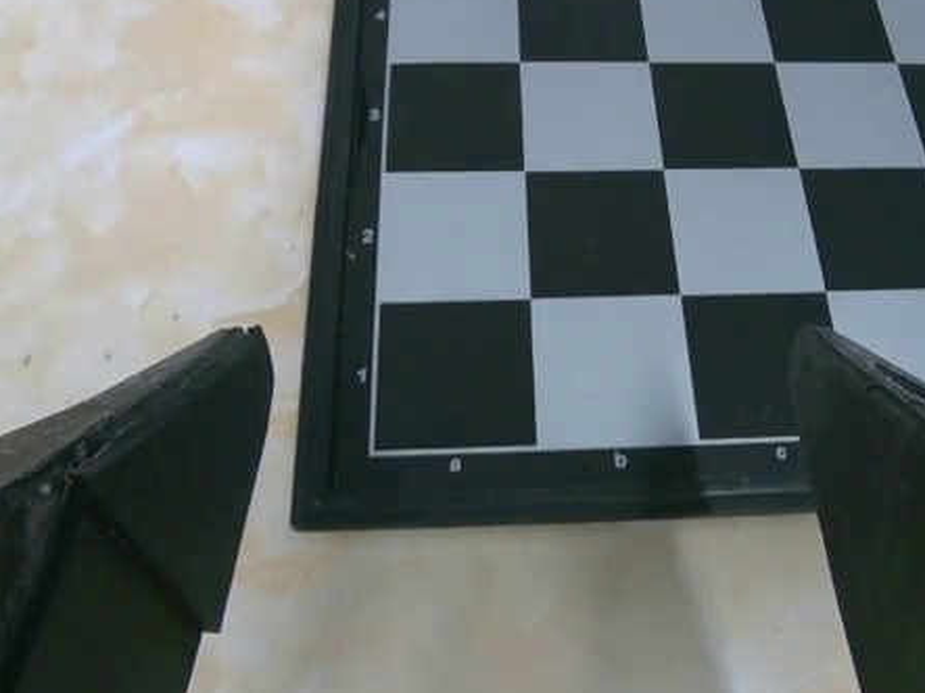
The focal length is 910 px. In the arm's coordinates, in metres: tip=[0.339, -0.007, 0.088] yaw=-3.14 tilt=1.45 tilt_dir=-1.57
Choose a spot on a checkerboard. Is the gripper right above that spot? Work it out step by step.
Checkerboard: at (859, 55)
Spot straight below the gripper: (519, 461)
Error right in the picture ≈ 0.095 m
Error up in the picture ≈ 0.119 m
Picture right, in the arm's axes = (cos(yaw), sin(yaw)) = (cos(-3.14), sin(-3.14)) = (-1.000, -0.002)
Picture up, in the arm's axes = (-sin(yaw), cos(yaw)) = (0.002, -1.000)
Move = error right × picture right + error up × picture up = 0.095 × (-1.000, -0.002) + 0.119 × (0.002, -1.000) = (-0.095, -0.119) m
New position = tip + move = (0.339, -0.007) + (-0.095, -0.119) = (0.244, -0.126) m
Distance to move = √((-0.095)² + (-0.119)²) = 0.152 m
Lined up (within 0.02 m)? 0.152 ≥ 0.02, so no
